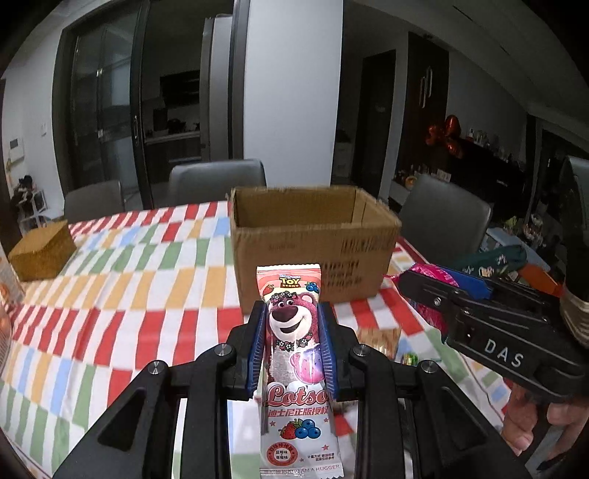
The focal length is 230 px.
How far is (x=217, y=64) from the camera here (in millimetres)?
1066

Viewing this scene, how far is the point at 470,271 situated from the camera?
543 mm

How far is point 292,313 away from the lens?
115mm

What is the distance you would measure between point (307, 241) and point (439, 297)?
18.3 cm

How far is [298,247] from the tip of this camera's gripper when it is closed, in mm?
153

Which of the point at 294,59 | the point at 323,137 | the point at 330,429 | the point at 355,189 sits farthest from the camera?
the point at 323,137

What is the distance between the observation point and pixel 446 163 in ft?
7.030

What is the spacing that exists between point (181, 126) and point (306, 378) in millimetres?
3824

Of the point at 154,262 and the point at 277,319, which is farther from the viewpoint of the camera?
the point at 154,262

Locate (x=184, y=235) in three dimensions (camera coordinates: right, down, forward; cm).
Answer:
(-26.9, -3.9, 52.7)

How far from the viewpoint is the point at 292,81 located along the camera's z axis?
43.32 inches

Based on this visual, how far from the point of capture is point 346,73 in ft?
8.918

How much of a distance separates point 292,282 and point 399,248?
47.3cm

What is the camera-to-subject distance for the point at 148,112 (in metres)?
2.579

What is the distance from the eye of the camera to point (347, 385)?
65 millimetres

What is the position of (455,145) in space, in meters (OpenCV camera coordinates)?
(1.900, -1.223, 1.900)

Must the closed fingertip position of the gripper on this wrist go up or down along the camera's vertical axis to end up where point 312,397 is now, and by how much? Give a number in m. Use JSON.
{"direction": "down", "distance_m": 0.033}

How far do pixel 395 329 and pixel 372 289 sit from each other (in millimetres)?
96

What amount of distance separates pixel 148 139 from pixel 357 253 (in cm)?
365.0

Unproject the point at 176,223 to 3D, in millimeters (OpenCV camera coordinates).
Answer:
(-324, -79, 578)

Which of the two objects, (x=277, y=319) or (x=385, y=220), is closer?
(x=277, y=319)

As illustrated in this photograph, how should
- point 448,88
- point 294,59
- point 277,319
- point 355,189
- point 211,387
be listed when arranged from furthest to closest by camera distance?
1. point 448,88
2. point 294,59
3. point 355,189
4. point 277,319
5. point 211,387

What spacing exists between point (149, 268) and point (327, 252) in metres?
0.373

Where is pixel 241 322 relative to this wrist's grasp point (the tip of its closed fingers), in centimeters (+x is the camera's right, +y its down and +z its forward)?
(-7.7, 7.4, 19.8)

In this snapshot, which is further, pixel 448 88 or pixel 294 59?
pixel 448 88

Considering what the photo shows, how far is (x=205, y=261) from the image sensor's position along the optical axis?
0.446 meters

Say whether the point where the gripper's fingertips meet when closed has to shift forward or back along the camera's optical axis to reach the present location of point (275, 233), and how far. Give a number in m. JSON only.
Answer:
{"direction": "forward", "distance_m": 0.130}
